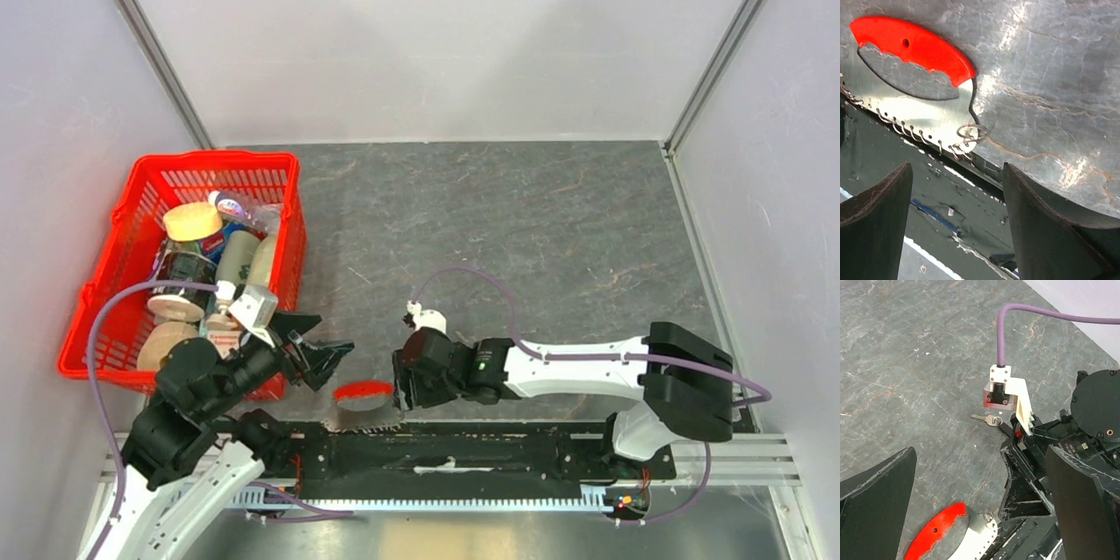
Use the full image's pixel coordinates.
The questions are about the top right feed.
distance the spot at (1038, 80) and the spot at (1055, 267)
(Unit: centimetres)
Just about 12.4cm.

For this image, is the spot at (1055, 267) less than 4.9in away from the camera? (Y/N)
Y

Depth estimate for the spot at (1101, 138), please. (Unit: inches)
The camera is 6.6in from the spot at (1101, 138).

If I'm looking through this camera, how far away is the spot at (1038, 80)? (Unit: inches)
Around 6.6in.

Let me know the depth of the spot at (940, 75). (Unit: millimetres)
The camera is 193mm from the spot at (940, 75).

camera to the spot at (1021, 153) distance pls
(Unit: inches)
Its depth is about 7.6in.

